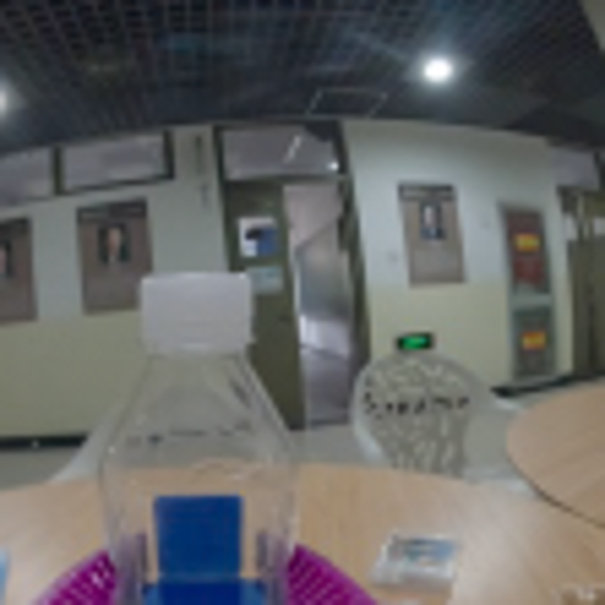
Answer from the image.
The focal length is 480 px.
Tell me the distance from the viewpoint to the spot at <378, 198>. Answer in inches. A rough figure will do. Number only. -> 165
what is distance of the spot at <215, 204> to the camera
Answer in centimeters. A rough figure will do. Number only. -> 387
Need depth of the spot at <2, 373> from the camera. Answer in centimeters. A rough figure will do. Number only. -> 324
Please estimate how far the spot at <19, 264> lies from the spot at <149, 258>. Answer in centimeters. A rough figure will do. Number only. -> 108
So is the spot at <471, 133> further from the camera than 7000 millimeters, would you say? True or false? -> false
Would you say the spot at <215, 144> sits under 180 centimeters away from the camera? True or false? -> false
